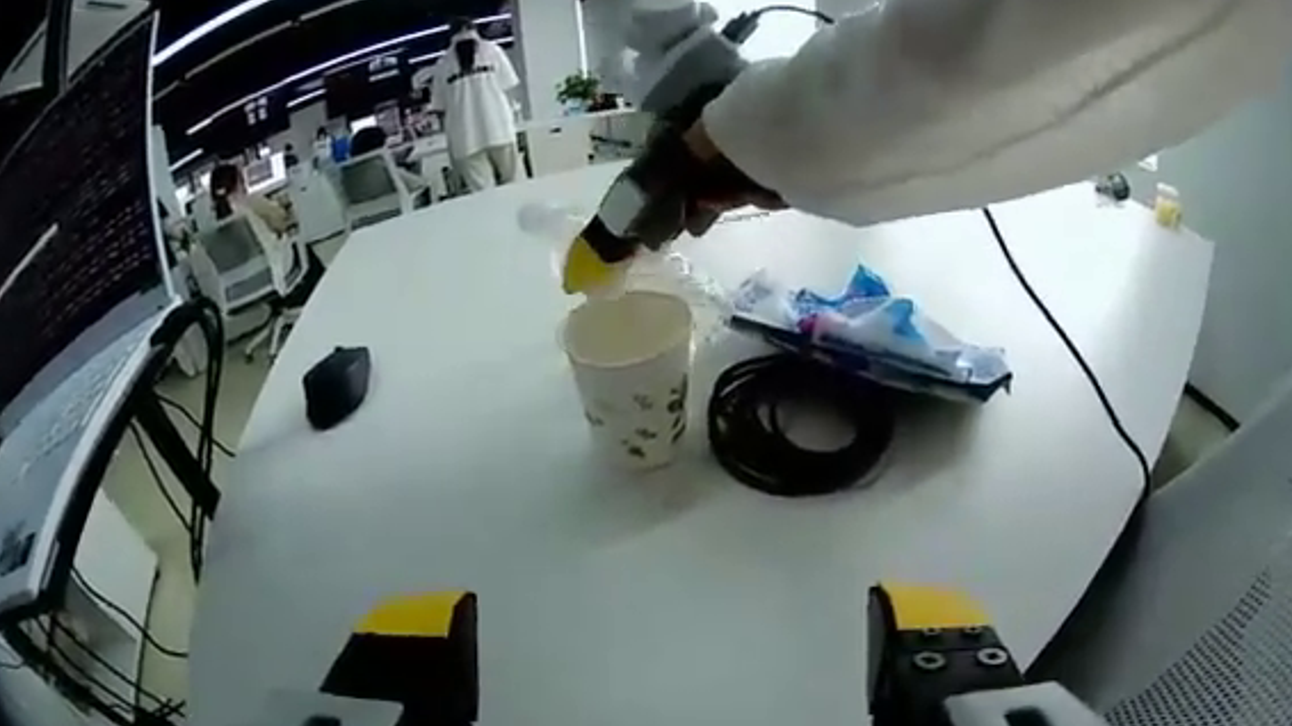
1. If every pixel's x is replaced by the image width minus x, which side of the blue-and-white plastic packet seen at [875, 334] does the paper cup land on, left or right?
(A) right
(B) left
A
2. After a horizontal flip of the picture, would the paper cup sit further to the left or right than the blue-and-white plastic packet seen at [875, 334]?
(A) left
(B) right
B
